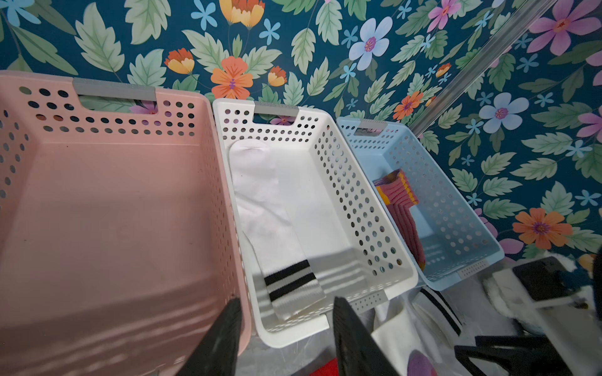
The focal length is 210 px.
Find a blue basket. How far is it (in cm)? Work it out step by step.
Location: (461, 246)
Edge pixels: (384, 121), (468, 276)
Size in pixels = sqrt((468 - 384)**2 + (276 - 121)**2) = 176 px
Actual size ~ 30.3 cm
Distance = focal length * actual size / size in pixels = 210 * 30.3 / 176 = 36.2 cm
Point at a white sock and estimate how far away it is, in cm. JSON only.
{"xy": [291, 282], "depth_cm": 27.7}
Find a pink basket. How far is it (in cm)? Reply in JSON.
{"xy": [122, 276], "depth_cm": 21.9}
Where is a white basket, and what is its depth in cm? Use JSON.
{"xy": [348, 235], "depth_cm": 35.4}
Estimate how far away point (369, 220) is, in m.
0.318
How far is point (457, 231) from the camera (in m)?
0.402
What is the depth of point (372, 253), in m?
0.315
